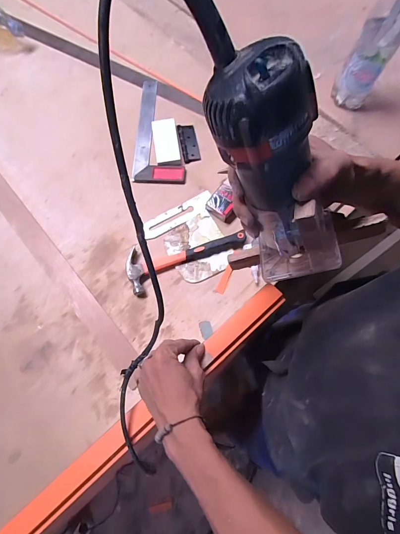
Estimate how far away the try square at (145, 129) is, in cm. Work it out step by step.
Edge pixels: (153, 79), (149, 183)
Real span ≈ 25.8 cm
Span in pixels = sqrt((153 - 149)^2 + (183 - 79)^2) = 104 px
Focal length ≈ 290 px
Depth = focal length * real span / span in pixels = 290 * 25.8 / 104 = 71.9 cm
